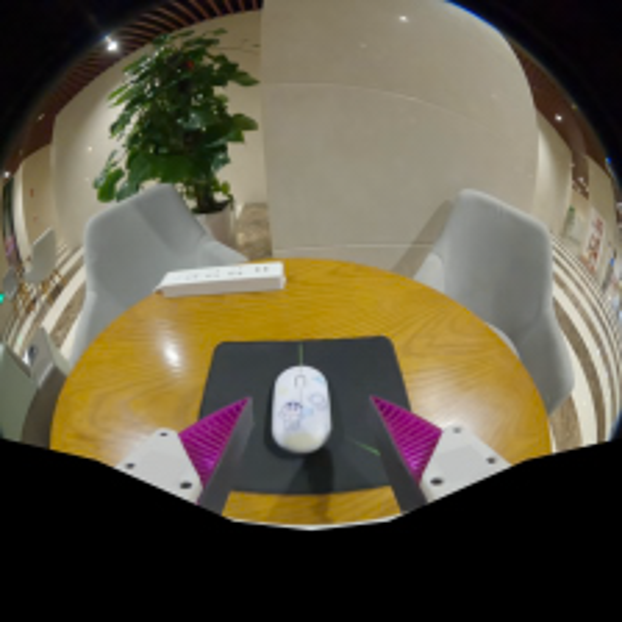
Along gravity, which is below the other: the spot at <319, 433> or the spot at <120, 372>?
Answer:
The spot at <120, 372>
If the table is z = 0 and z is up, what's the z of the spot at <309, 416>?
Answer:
0.031 metres
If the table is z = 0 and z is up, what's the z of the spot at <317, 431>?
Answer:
0.028 metres
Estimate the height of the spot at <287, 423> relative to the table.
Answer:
0.032 metres
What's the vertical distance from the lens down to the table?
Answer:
0.257 metres
